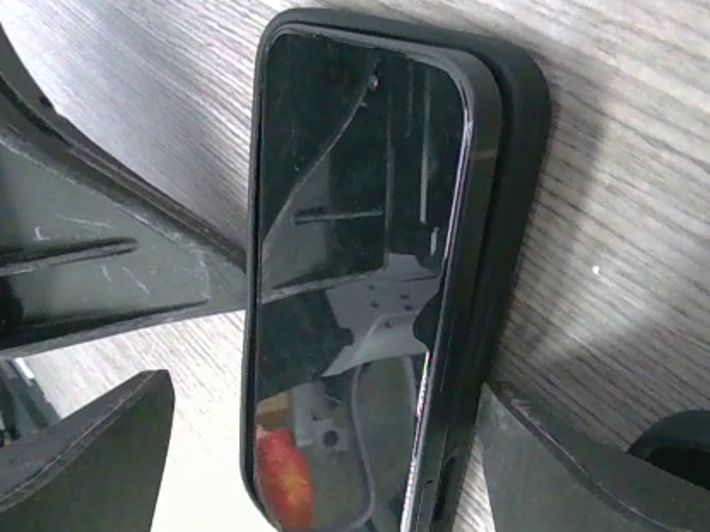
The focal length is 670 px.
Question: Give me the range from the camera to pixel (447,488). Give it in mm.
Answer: 155 mm

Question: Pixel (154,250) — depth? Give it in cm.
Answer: 18.3 cm

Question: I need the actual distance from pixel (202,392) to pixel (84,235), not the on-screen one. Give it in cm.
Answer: 8.6 cm

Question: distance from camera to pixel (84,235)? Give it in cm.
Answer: 18.0 cm

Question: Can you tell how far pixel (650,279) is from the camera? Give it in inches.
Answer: 4.8 in

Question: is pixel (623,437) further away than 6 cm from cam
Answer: yes

